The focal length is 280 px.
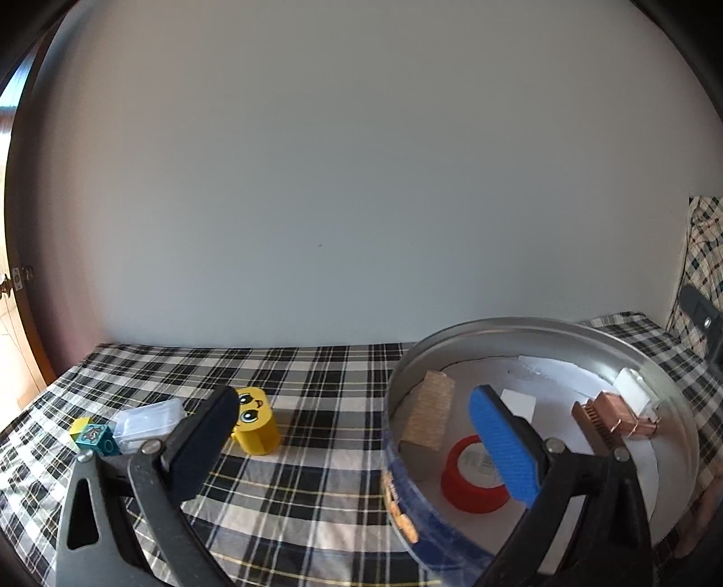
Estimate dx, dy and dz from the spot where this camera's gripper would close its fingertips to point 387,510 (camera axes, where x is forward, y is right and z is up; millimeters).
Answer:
(18, 23, -101)

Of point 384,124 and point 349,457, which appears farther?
point 384,124

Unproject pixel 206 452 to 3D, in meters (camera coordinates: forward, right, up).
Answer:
(0.072, -0.047, -0.047)

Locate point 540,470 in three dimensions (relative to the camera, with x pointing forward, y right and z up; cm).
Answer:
(5.3, 5.1, -4.5)

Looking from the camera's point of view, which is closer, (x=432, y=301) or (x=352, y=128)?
(x=352, y=128)

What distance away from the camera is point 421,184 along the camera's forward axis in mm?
303

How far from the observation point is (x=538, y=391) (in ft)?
0.746

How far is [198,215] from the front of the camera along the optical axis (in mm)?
328

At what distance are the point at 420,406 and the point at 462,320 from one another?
216 millimetres

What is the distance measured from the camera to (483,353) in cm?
27.3

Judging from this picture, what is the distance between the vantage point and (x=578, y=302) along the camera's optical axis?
343mm

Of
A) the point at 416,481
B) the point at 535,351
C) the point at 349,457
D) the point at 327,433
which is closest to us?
the point at 416,481

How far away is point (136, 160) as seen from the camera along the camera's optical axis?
0.968ft

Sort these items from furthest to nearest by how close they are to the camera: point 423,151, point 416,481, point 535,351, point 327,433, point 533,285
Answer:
point 533,285
point 423,151
point 535,351
point 327,433
point 416,481

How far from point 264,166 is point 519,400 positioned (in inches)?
14.64

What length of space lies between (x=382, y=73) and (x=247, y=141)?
19.2 cm

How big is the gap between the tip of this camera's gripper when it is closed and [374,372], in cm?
18.6

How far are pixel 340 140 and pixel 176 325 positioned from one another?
371mm

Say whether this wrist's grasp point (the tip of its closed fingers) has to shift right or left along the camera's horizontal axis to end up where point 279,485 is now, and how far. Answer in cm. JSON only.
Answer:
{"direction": "left", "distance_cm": 5.6}

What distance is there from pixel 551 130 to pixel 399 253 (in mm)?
298

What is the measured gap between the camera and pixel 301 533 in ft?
0.436

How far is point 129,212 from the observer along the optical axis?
0.327m

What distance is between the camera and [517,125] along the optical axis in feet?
0.846

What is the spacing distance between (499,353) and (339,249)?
22.7cm

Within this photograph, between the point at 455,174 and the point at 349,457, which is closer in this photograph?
the point at 349,457

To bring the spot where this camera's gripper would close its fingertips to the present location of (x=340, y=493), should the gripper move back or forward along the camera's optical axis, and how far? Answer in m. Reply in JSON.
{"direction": "forward", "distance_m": 0.035}

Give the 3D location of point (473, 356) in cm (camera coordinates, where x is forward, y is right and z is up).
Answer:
(27.3, 12.8, -5.1)
